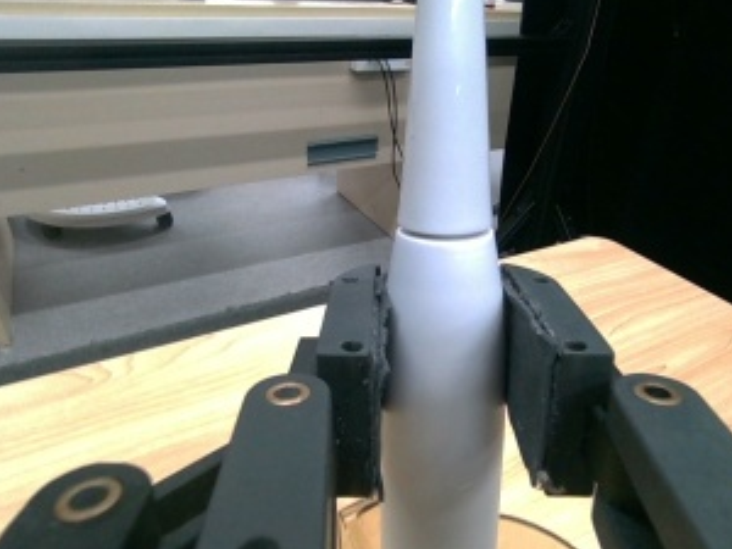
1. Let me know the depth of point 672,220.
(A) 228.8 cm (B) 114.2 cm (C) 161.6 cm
B
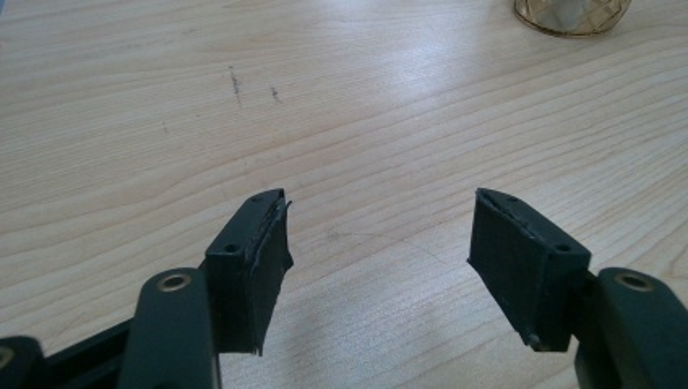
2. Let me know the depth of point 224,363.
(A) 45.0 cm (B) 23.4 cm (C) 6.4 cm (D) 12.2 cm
D
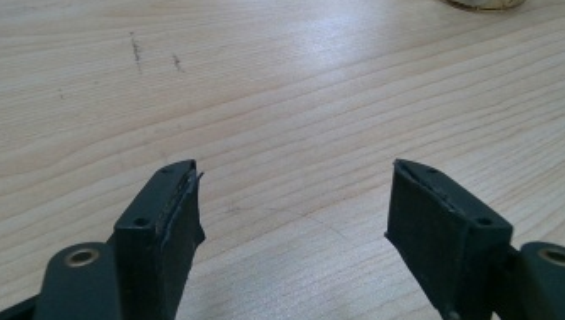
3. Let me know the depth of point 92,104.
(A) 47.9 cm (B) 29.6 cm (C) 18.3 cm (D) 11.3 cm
C
